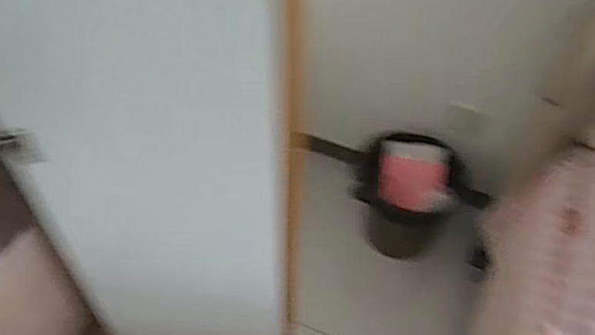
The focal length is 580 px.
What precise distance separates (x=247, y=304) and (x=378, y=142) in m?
0.531

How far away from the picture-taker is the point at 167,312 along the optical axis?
49.94 inches

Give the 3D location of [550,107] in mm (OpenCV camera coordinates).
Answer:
(487, -116, 1118)

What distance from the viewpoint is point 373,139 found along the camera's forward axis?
148.6 centimetres

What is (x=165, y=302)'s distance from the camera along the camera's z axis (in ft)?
4.161

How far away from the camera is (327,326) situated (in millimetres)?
1424

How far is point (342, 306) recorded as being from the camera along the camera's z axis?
1419mm

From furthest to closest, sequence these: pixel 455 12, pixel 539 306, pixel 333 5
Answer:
pixel 333 5, pixel 455 12, pixel 539 306

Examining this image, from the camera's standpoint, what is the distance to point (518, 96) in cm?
117.5

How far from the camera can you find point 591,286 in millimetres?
954

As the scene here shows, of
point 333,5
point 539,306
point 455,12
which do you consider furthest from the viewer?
point 333,5

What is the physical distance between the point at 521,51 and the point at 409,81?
0.958 ft

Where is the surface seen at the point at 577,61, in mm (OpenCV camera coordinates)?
(500, -189, 1035)

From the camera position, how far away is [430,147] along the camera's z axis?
56.30 inches

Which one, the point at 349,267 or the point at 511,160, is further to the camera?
the point at 349,267

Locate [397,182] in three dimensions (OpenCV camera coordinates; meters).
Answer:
(0.257, 0.038, 1.486)

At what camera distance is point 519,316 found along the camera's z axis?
3.322 feet

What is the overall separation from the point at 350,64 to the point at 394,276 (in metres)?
0.534

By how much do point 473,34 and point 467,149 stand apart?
27.6 centimetres

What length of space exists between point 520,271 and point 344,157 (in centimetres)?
58.6

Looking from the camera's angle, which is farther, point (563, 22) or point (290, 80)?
point (290, 80)

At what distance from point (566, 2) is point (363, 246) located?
0.709 meters

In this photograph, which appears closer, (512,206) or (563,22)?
(563,22)
